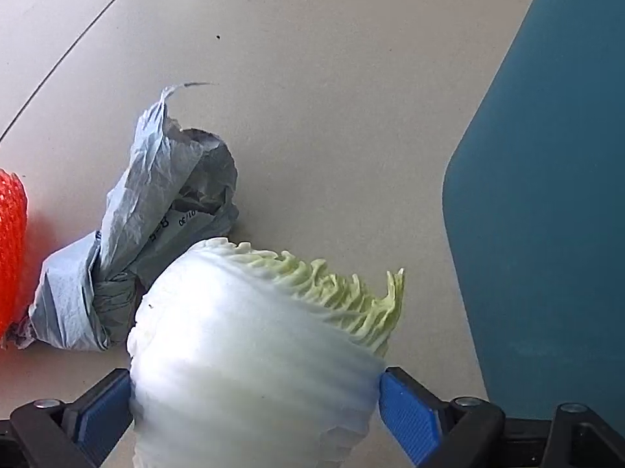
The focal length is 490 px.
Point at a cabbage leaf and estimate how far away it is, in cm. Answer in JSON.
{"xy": [256, 367], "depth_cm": 11.7}
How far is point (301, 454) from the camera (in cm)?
12.1
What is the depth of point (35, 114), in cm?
25.7
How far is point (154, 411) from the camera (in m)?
0.121
